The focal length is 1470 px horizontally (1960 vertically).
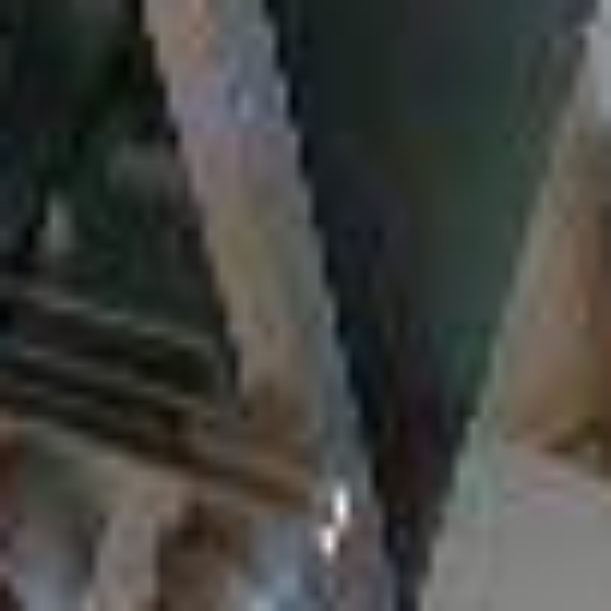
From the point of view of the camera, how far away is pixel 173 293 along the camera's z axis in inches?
13.94

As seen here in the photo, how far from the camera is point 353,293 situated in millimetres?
327

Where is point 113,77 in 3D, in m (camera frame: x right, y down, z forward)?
(-0.050, -0.044, 0.383)

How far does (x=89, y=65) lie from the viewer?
0.38 metres

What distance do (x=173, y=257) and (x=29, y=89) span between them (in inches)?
2.03

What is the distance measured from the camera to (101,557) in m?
0.37

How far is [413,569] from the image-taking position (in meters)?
0.38

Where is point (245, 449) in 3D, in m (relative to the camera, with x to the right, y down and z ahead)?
(-0.014, 0.024, 0.338)

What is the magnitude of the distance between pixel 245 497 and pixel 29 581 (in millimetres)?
61

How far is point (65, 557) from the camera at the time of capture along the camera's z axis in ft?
1.20

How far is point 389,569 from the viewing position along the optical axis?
0.36 metres

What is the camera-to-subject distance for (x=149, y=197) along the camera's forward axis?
367mm

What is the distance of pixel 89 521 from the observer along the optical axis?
36.6 cm

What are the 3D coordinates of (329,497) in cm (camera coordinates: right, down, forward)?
(0.5, 3.1, 32.9)

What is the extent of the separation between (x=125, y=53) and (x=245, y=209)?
0.11 m
